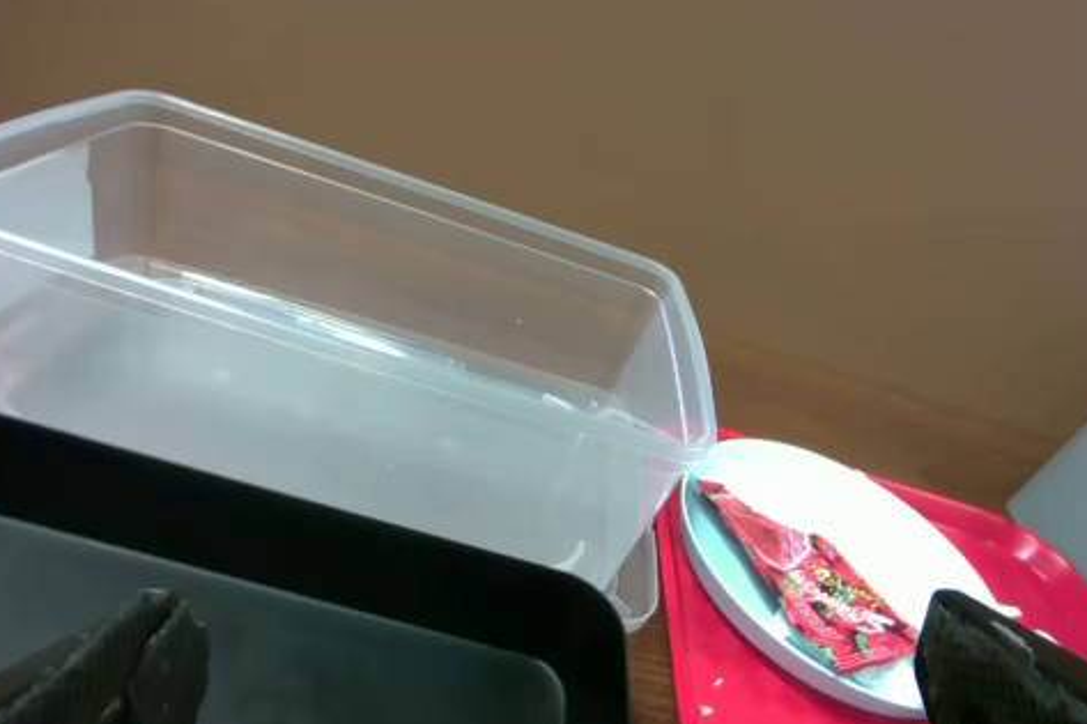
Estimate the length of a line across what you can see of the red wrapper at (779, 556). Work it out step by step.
True size ≈ 12.9 cm
Edges: (706, 481), (882, 662)
Size in pixels = √((882 - 706)² + (662 - 481)²) = 252 px
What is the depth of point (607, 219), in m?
0.601
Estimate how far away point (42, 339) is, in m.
0.268
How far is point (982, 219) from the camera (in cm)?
60.5
